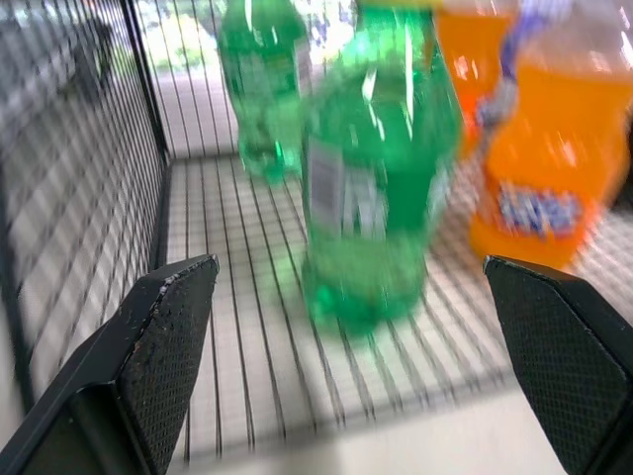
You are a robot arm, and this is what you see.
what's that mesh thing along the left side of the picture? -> it's a dark wire mesh panel at the side of the rack.
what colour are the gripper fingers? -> black
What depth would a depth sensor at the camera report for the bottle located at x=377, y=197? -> Approximately 14.3 cm
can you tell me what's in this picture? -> a black gripper is reaching toward green and orange plastic bottles standing on a wire rack.
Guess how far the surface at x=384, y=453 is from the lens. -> Approximately 15.0 cm
